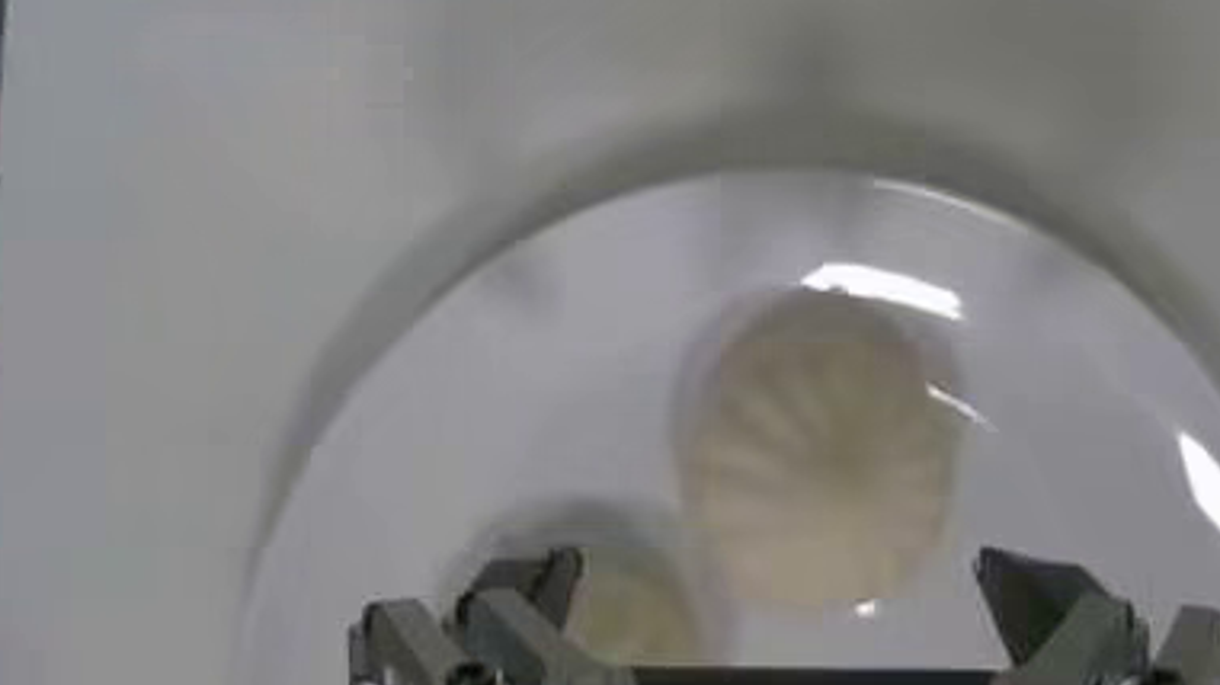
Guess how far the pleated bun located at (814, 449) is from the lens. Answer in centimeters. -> 31.3 cm
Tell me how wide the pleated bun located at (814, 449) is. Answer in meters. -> 0.083 m
